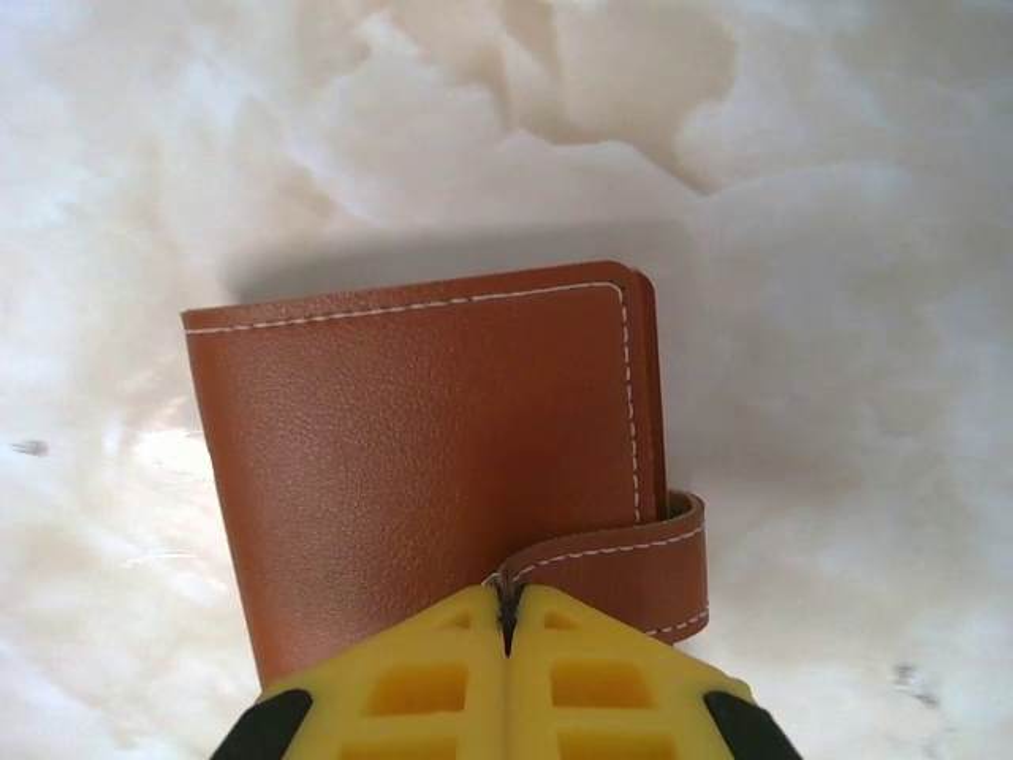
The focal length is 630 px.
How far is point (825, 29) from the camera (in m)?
0.099
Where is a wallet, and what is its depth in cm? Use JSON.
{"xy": [423, 442], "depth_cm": 9.9}
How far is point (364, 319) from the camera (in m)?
0.094
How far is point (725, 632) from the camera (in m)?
0.122
